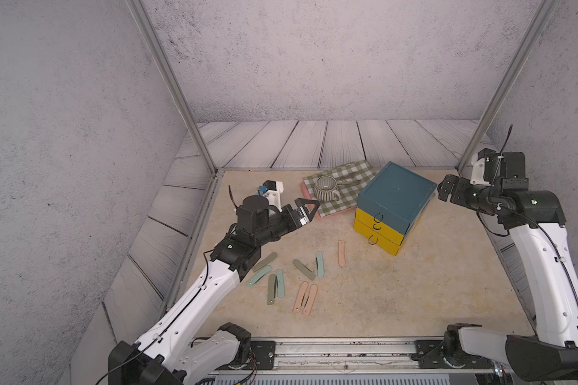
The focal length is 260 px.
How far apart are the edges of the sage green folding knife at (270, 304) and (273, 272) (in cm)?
10.0
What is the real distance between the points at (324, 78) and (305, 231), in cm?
57.6
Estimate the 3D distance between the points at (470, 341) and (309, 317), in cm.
44.2
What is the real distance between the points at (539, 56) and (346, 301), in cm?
98.1
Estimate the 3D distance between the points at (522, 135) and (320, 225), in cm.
77.4
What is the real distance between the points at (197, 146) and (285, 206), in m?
0.700
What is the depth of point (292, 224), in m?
0.646
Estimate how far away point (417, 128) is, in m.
1.113
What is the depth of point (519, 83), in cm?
90.1
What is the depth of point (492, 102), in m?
0.993
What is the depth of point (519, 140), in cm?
90.4
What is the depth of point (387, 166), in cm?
93.7
